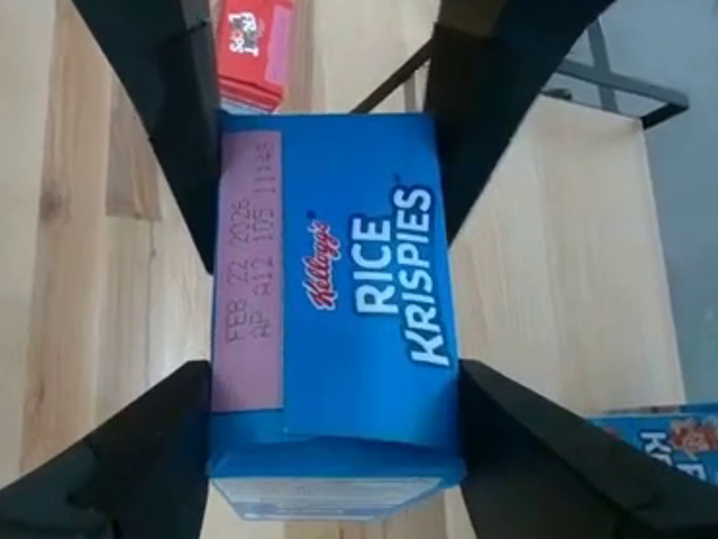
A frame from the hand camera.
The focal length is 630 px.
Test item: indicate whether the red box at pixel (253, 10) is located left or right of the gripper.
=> left
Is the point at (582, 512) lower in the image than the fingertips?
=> yes
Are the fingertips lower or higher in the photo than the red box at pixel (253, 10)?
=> lower
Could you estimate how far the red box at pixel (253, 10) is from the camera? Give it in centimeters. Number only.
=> 37.2
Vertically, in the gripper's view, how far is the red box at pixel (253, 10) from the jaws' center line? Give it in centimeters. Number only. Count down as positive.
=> -7.7
